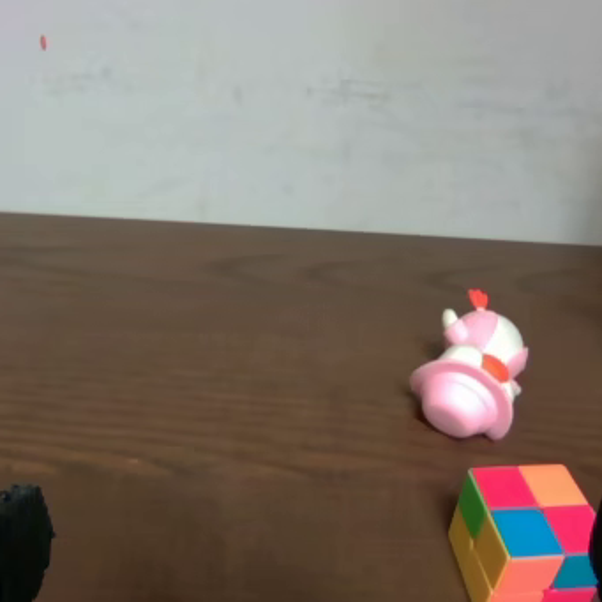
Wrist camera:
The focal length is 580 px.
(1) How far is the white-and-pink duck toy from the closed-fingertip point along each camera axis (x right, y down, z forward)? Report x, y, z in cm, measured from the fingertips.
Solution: (9.3, 0.9, 24.4)
